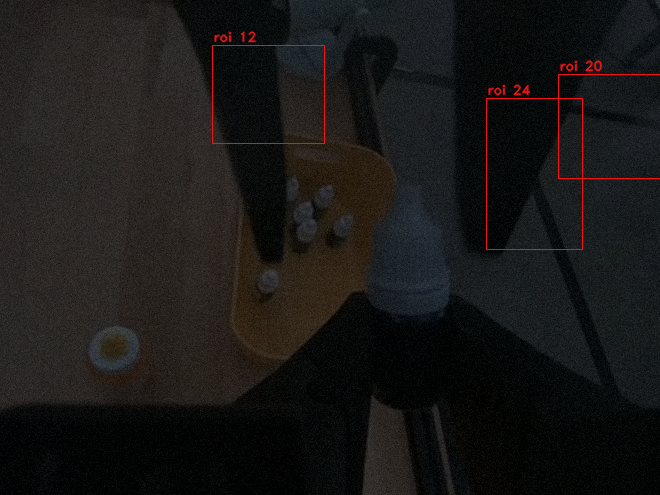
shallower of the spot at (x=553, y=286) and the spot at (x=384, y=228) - The spot at (x=384, y=228)
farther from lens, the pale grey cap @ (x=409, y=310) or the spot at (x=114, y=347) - The spot at (x=114, y=347)
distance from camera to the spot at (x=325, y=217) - 18.4 inches
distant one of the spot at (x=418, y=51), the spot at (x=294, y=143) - The spot at (x=418, y=51)
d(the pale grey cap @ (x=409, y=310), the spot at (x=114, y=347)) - 9.2 inches
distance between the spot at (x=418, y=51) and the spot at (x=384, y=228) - 86.7 inches
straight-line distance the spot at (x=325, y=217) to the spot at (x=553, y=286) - 58.0 inches
